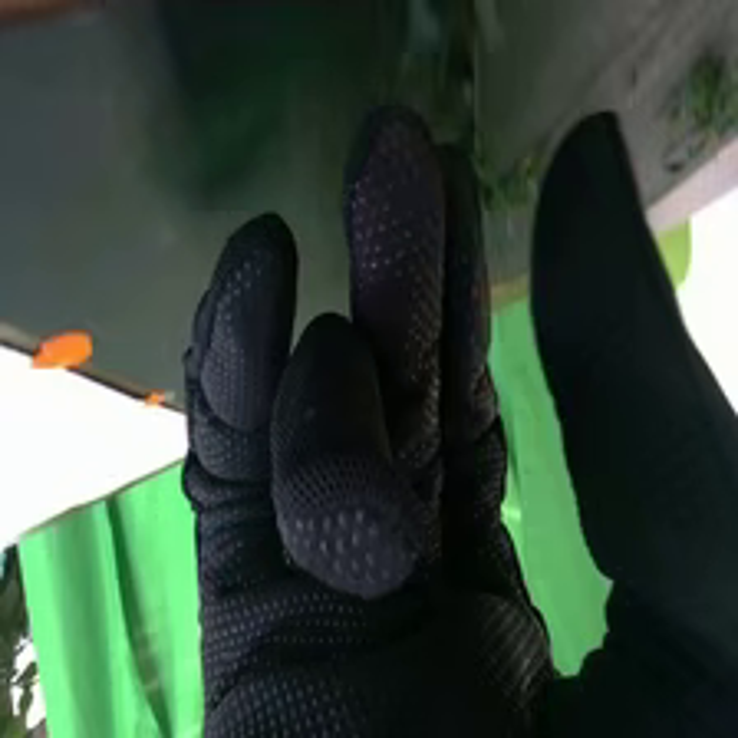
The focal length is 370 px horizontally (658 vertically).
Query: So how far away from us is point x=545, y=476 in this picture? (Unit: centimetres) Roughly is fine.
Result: 134 centimetres
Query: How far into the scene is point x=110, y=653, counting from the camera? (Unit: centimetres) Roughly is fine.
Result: 118 centimetres
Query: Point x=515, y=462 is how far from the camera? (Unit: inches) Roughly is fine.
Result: 52 inches
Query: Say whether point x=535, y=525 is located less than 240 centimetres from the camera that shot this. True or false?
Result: true
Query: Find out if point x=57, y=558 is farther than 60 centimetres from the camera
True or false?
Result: true
